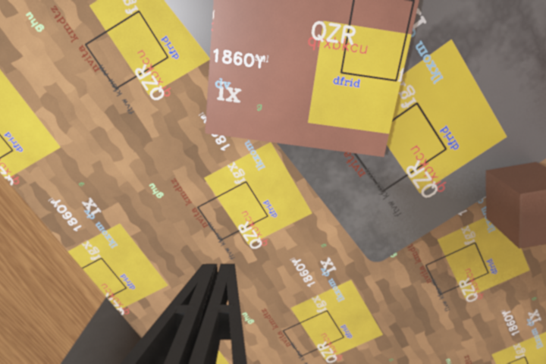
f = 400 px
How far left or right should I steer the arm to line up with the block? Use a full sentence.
The left/right gap between the gripper fingers and the block measures 8.1 inches to the right.

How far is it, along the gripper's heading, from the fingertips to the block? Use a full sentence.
Counting only the direction the gripper points, the block is ahead of the jaw tips by 5.8 inches.

